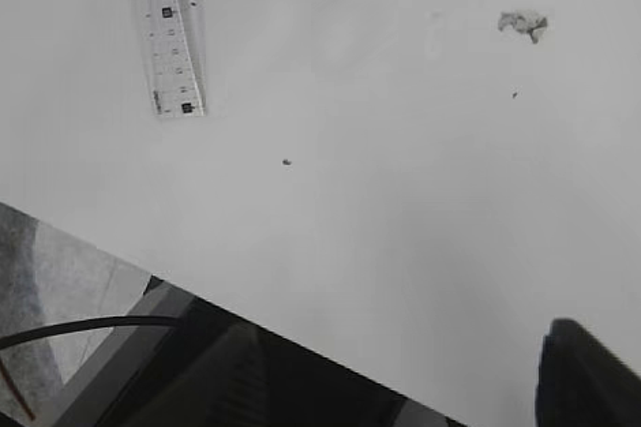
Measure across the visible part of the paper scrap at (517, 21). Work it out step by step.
Actual size: about 2.3 cm
Opposite edges: (500, 14), (543, 32)
Apparent size = sqrt((543 - 500)^2 + (32 - 14)^2) = 47 px
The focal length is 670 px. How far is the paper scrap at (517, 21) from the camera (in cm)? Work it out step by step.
Distance = focal length * actual size / apparent size = 670 * 2.3 / 47 = 32.8 cm
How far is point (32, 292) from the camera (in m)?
1.20
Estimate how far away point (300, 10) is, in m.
0.35
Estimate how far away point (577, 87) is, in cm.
33.4
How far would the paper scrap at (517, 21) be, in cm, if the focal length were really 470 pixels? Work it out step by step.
Distance = focal length * actual size / apparent size = 470 * 2.3 / 47 = 23.0 cm
